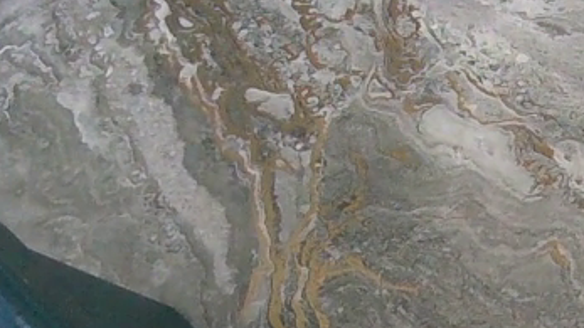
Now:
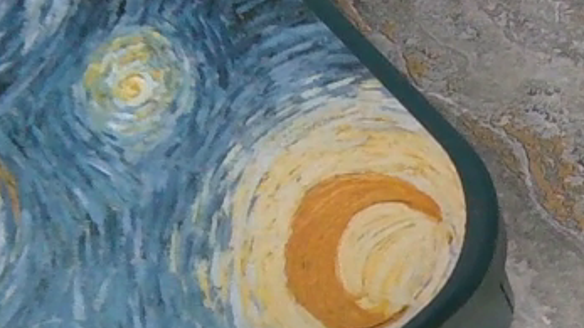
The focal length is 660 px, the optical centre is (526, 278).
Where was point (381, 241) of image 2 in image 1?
out of view
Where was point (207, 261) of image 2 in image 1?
out of view
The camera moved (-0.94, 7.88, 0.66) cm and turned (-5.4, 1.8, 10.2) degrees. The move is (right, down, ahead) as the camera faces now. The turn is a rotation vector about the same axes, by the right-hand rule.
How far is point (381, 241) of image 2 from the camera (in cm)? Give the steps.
In image 1: out of view, so can't triangulate
Estimated depth ≈ 10.2 cm
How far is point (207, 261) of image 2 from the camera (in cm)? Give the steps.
In image 1: out of view, so can't triangulate
Estimated depth ≈ 10.4 cm
